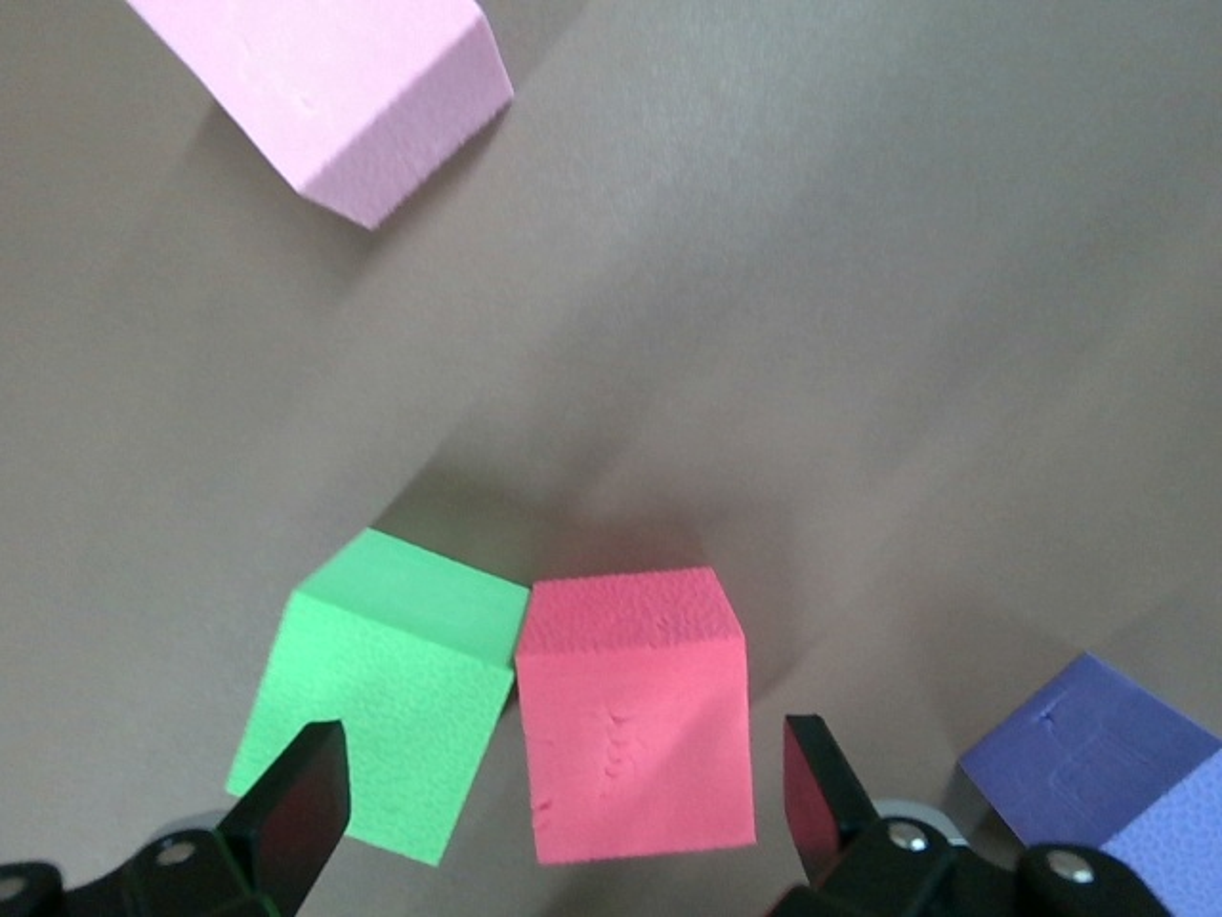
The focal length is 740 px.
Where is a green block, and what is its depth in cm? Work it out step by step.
Pixel: (396, 640)
Edge pixels: (273, 650), (491, 731)
Apparent size = √((491 - 273)² + (731 - 650)²) = 233 px
Real size ≈ 6.0 cm
Depth = focal length · real size / apparent size = 740 · 6.0 / 233 = 19.1 cm
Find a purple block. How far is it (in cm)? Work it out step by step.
Pixel: (1093, 749)
Edge pixels: (1008, 822), (1156, 698)
Apparent size = √((1156 - 1008)² + (822 - 698)²) = 193 px
Real size ≈ 5.9 cm
Depth = focal length · real size / apparent size = 740 · 5.9 / 193 = 22.6 cm
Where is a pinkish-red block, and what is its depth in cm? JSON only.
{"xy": [631, 660], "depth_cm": 19.2}
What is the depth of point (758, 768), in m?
0.26
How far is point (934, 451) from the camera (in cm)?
24.2
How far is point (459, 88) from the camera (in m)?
0.19
